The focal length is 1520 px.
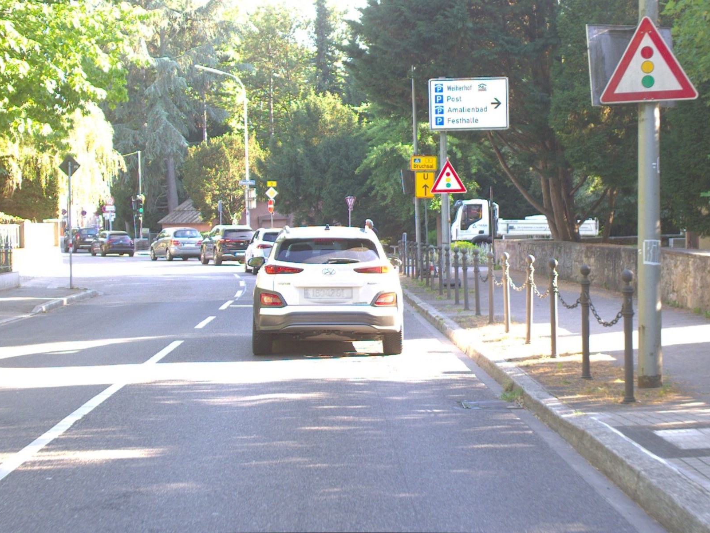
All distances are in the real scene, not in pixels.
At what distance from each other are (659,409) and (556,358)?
4496 millimetres

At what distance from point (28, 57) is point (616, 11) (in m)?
13.8

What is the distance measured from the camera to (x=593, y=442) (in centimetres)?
1020

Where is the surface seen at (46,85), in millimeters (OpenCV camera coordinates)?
(-6996, -4067, 34395)

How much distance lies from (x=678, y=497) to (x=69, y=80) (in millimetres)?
27698

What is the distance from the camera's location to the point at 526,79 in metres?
42.4

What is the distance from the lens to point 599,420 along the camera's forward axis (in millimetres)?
11043

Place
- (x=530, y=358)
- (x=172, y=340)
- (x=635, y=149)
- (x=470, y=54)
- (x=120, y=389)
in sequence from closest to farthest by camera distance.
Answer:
(x=120, y=389)
(x=530, y=358)
(x=172, y=340)
(x=635, y=149)
(x=470, y=54)

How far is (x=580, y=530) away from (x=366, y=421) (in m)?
4.34

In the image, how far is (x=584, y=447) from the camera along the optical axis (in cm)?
1060

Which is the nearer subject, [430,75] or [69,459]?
[69,459]

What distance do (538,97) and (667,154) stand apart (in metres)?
5.69

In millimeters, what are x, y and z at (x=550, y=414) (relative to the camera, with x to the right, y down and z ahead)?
(1614, 1208, 12568)

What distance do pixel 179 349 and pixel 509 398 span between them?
20.2 feet

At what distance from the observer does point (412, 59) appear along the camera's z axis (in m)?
41.3

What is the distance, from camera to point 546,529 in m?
7.78

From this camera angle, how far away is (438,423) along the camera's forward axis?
1193 centimetres

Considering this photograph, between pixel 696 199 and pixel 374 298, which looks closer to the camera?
pixel 374 298

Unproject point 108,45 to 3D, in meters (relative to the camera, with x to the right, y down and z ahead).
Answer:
(-5.37, -4.78, 33.14)

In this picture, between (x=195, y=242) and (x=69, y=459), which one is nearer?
(x=69, y=459)

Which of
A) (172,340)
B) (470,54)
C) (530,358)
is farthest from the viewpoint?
(470,54)

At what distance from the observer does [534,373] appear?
14942 millimetres

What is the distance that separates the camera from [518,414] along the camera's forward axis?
41.8 ft
